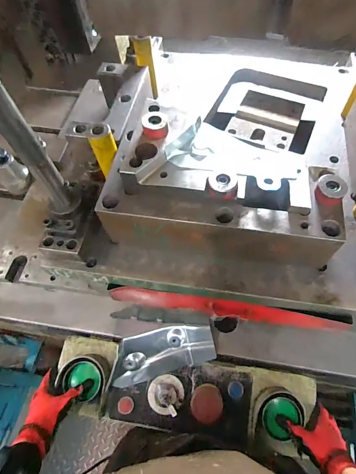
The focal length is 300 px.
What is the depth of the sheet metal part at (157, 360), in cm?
56.7
